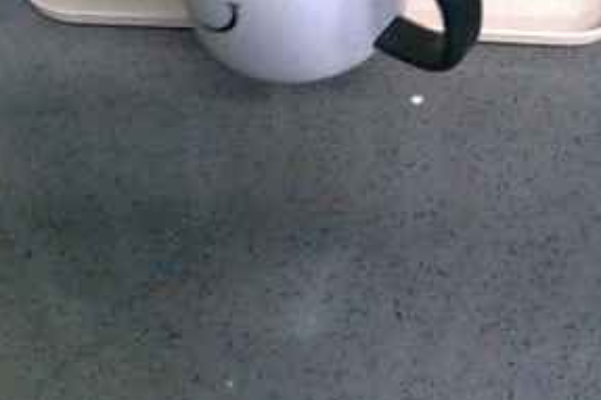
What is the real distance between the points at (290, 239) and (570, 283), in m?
0.115
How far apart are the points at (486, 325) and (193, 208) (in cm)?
12.9
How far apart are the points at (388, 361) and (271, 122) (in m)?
0.123
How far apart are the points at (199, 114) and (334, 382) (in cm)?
14.0
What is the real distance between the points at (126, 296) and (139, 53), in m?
0.130
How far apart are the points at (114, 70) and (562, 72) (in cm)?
22.0
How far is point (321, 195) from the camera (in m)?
0.350
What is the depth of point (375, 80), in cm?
39.5
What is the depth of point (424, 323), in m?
0.317
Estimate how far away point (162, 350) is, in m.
0.309
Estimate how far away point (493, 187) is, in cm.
35.8
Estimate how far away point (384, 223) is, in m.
0.346
